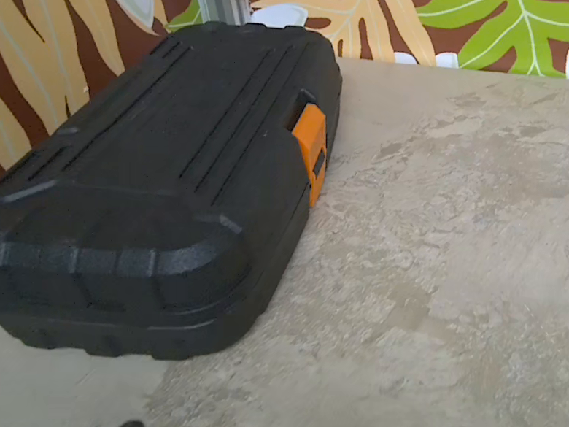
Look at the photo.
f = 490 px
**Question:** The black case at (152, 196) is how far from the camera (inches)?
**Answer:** ~10 in

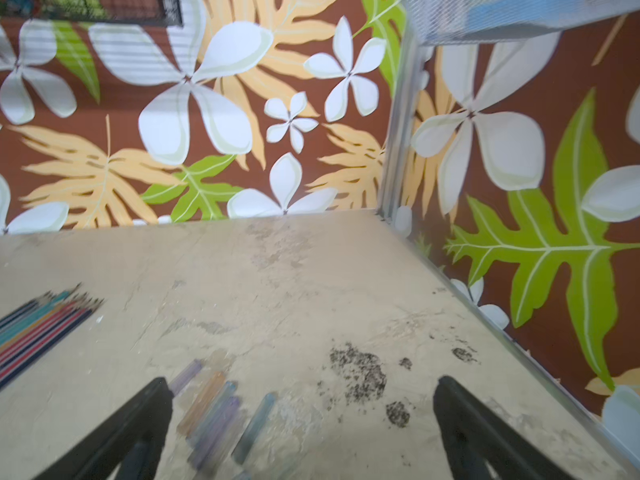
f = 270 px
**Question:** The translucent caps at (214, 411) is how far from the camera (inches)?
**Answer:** ~8 in

